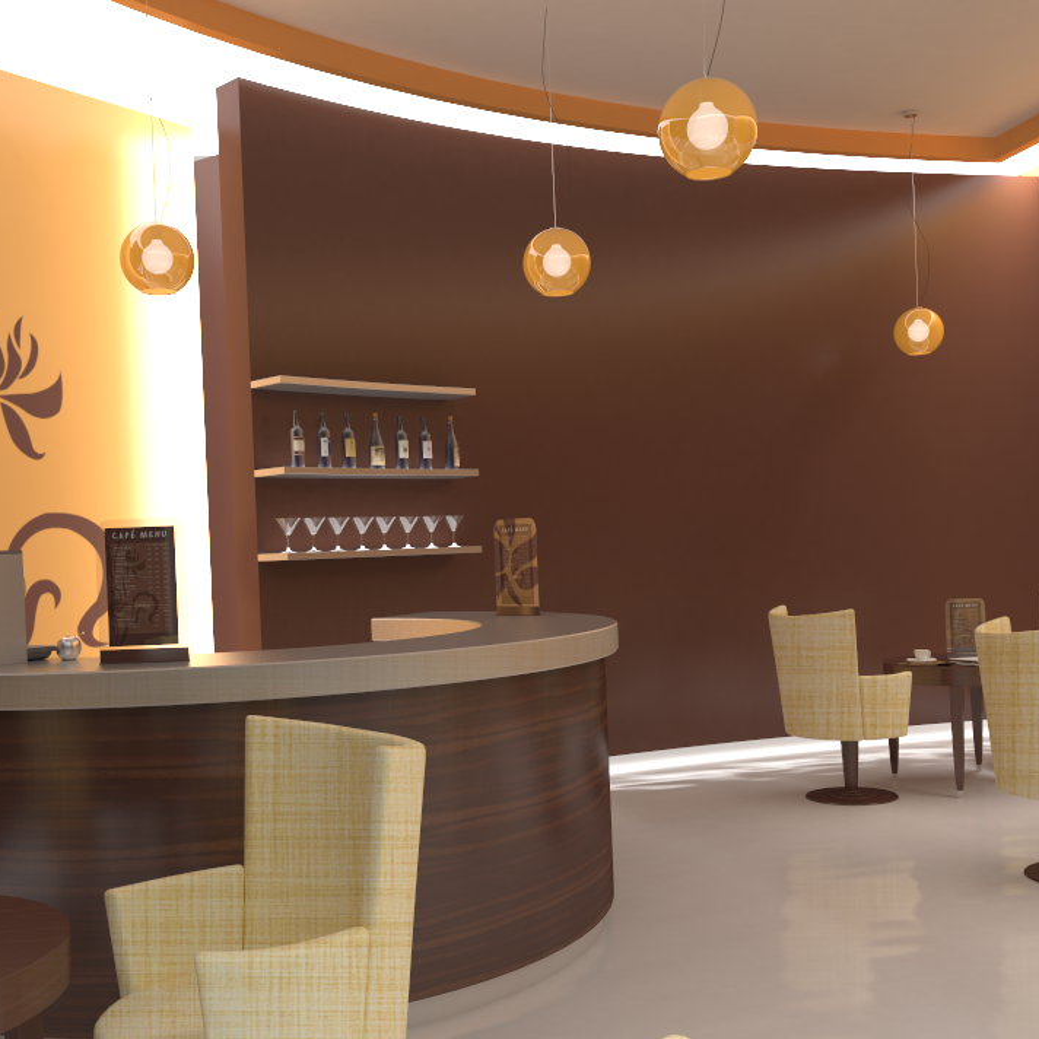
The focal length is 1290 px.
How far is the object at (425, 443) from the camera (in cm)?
707.5
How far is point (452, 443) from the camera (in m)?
7.141
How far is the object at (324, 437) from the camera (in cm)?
663.7
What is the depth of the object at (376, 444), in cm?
687.6
